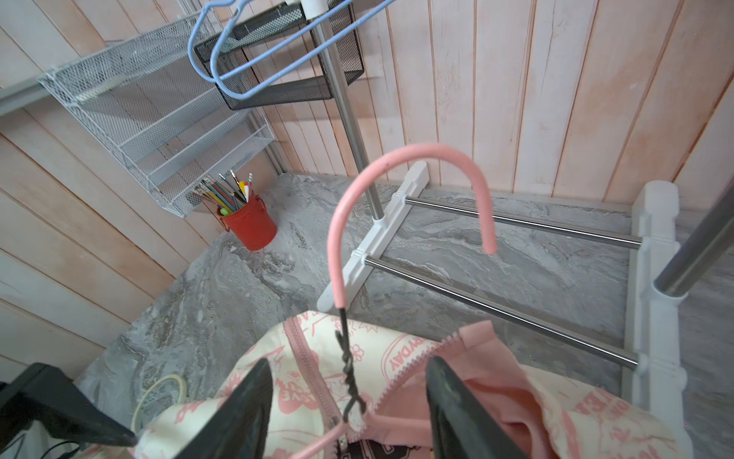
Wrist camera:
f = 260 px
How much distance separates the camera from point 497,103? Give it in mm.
445 mm
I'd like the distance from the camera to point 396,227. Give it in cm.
52.1 cm
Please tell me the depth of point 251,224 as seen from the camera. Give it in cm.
60.4 cm
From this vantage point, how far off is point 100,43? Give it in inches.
20.6 in
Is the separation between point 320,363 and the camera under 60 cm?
yes
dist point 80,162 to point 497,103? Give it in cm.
82.4 cm
